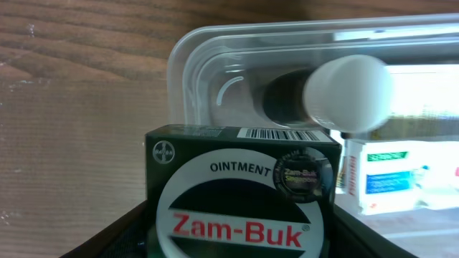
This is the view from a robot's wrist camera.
by how far is the green Zam-Buk box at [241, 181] above or below the gripper axis in the wrist cam image 2.6 cm up.
What lateral offset do the fingertips have to make up to be aligned with the green Zam-Buk box? 0.4 cm to the right.
